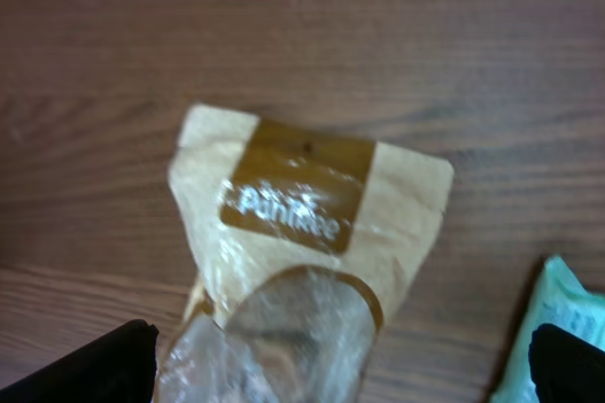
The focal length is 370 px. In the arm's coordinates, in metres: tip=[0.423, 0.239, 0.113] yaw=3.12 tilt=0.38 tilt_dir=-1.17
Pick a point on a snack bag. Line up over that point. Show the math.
Snack bag: at (316, 212)
Where the gripper would land: (385, 255)
Offset right in the image ≈ -0.036 m
Offset up in the image ≈ 0.023 m
Image right, in the arm's axes = (cos(yaw), sin(yaw)) = (cos(3.12), sin(3.12)) = (-1.000, 0.022)
Image up, in the arm's axes = (-sin(yaw), cos(yaw)) = (-0.022, -1.000)
Move = offset right * image right + offset up * image up = -0.036 * (-1.000, 0.022) + 0.023 * (-0.022, -1.000) = (0.035, -0.024) m
New position = tip + move = (0.423, 0.239) + (0.035, -0.024) = (0.458, 0.215) m
Length of the move = sqrt(0.035^2 + (-0.024)^2) = 0.042 m
Lined up to begin with (within 0.02 m)? 0.042 >= 0.02, so no
